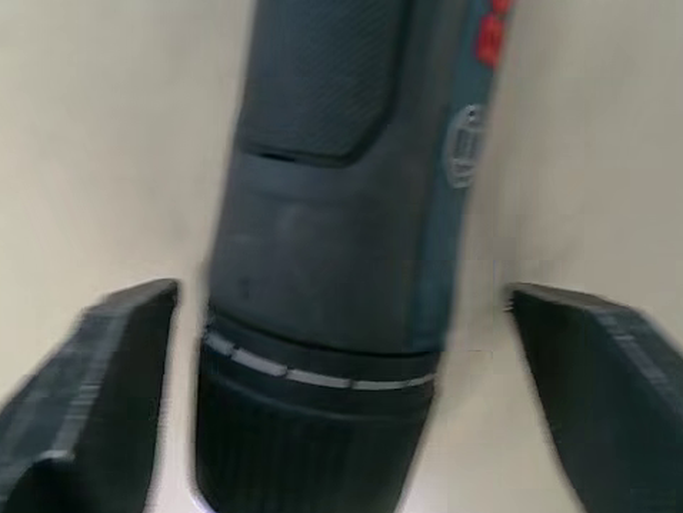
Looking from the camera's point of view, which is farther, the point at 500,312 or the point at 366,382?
the point at 500,312

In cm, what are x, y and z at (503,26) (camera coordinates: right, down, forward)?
(2.5, -3.6, 8.6)

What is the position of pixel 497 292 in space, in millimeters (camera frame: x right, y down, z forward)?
(30, 7, 109)

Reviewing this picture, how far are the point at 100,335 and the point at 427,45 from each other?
0.196ft

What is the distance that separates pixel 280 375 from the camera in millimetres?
85

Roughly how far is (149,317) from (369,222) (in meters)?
0.036

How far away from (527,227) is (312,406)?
5.2cm

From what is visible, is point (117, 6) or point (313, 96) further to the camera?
point (117, 6)

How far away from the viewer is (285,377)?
0.085m

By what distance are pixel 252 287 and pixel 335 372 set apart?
1.8 centimetres

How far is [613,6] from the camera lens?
3.83 inches

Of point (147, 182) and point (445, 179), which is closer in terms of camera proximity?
point (445, 179)

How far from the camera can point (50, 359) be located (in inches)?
2.74

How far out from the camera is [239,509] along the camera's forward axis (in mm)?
92

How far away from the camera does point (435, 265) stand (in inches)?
3.41

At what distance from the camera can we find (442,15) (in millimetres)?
77

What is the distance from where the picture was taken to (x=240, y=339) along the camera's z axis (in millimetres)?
87

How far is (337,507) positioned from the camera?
0.297 feet

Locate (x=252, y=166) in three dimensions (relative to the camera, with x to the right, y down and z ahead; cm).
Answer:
(-1.4, -1.4, 8.3)

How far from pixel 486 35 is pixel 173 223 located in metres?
0.067
